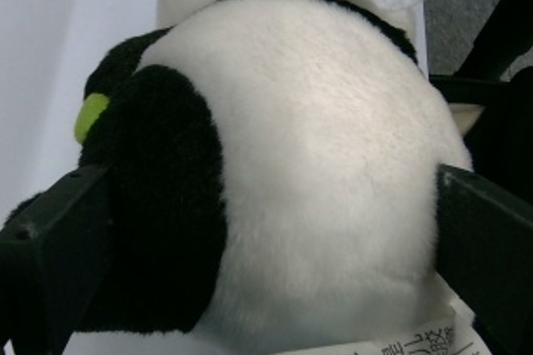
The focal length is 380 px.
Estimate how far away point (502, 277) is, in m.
0.07
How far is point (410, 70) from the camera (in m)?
0.10
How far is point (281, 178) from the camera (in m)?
0.08
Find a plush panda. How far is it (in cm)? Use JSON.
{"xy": [267, 127], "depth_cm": 8.4}
